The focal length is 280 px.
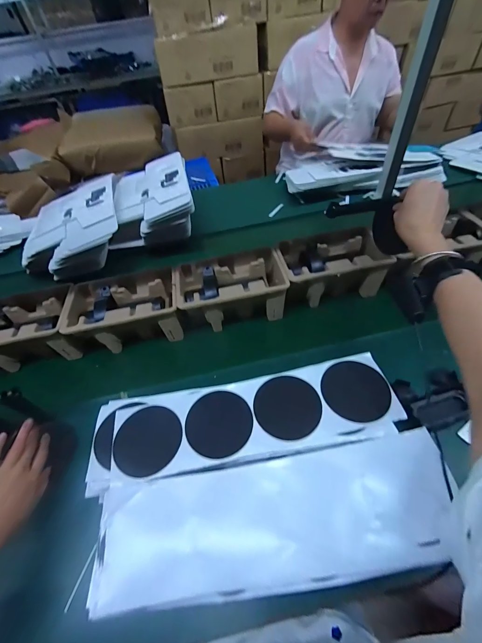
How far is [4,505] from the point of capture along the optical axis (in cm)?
36.9

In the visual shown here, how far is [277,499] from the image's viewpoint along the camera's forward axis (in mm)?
340

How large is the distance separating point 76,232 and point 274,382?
713mm

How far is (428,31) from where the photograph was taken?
2.106 ft

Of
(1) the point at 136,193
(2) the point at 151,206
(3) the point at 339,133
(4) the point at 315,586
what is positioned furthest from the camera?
(3) the point at 339,133

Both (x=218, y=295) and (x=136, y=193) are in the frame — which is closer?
(x=218, y=295)

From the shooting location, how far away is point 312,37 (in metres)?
1.049

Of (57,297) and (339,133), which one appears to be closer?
(57,297)

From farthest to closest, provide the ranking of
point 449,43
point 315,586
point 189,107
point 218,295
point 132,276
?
point 449,43 > point 189,107 > point 132,276 > point 218,295 > point 315,586

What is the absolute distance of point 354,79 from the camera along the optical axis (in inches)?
45.40

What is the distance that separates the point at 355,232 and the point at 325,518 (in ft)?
1.889

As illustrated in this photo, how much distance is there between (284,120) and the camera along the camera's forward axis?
1192 mm

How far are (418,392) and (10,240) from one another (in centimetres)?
124.2

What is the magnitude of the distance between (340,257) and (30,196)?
1833mm

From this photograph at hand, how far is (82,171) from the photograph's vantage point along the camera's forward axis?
1595 millimetres

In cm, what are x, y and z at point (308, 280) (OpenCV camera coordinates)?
(14.2, -8.5, 58.0)

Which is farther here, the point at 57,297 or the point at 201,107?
the point at 201,107

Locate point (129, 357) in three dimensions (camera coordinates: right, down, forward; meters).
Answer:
(-0.254, 0.081, 0.631)

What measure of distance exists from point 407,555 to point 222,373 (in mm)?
365

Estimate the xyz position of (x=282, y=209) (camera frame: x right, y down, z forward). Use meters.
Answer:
(0.137, -0.372, 0.925)

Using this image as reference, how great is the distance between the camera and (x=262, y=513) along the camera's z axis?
0.334 m

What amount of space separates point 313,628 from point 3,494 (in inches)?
18.11

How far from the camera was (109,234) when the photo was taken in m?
0.750
